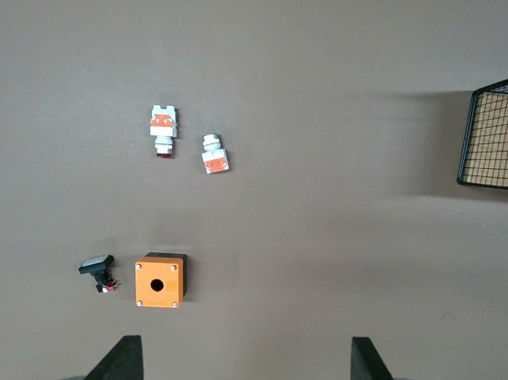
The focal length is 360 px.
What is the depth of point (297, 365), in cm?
68.0
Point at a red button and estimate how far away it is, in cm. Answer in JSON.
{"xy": [163, 128], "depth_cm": 57.6}
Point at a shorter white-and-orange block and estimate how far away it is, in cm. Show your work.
Pixel: (216, 155)
Edge pixels: (209, 134), (218, 170)
Size in pixels = √((218 - 209)² + (170 - 134)²) = 37 px
Actual size ≈ 6.1 cm
Depth = focal length · actual size / size in pixels = 360 · 6.1 / 37 = 59.4 cm
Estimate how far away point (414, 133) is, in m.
0.61
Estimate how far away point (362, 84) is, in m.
0.59
